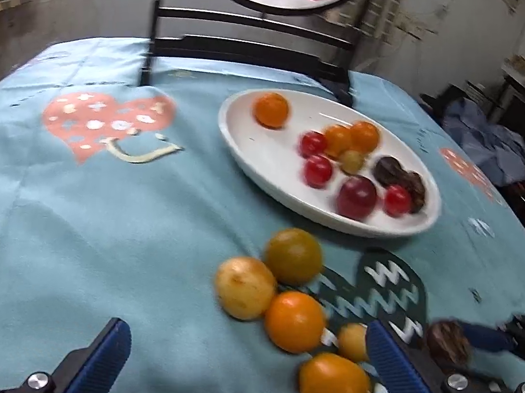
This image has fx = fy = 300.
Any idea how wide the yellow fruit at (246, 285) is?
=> Approximately 1.4 inches.
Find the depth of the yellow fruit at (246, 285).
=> Approximately 6.4 inches.
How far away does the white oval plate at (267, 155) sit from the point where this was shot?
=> Approximately 11.6 inches.
